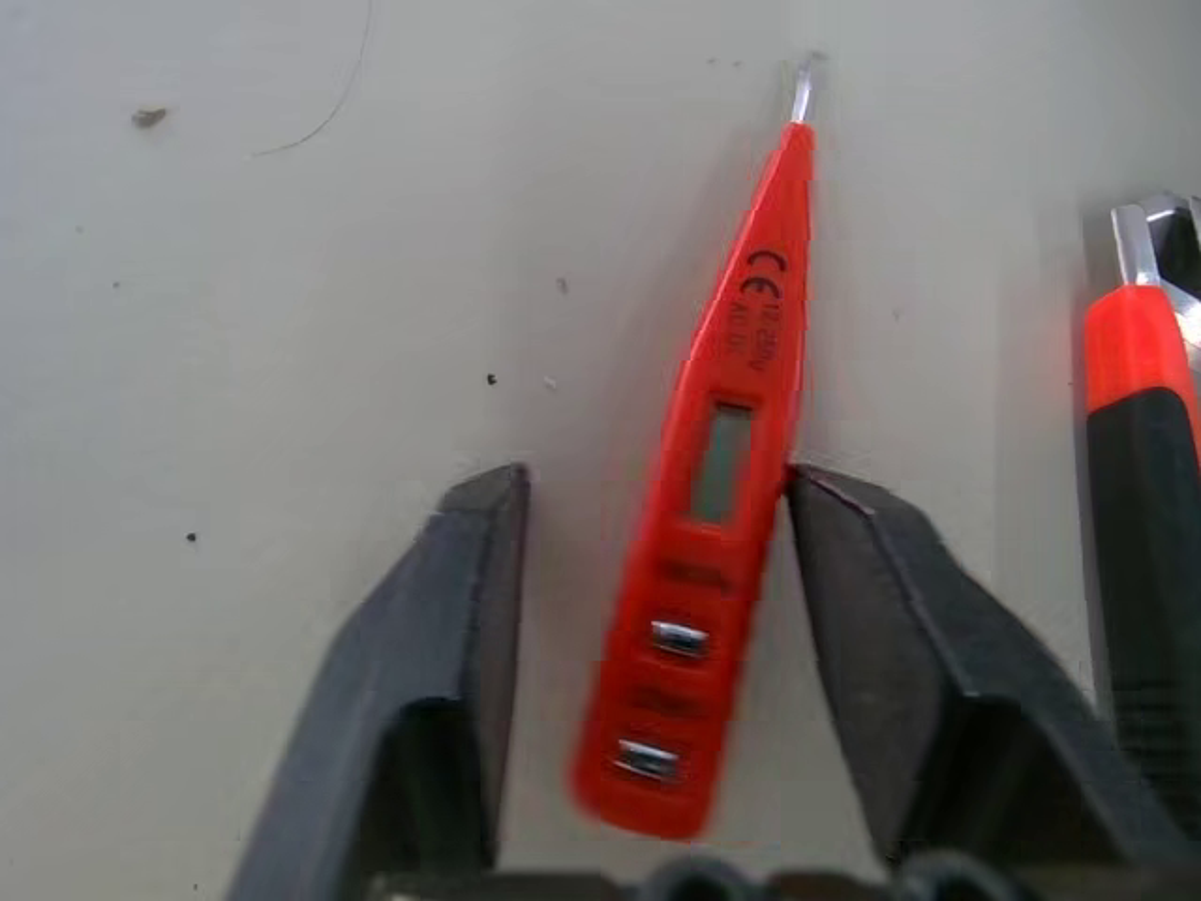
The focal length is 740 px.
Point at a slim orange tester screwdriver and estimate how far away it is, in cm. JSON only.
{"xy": [648, 761], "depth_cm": 9.1}
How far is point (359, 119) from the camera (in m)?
0.116
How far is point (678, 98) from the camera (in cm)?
11.9
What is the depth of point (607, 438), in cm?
10.4
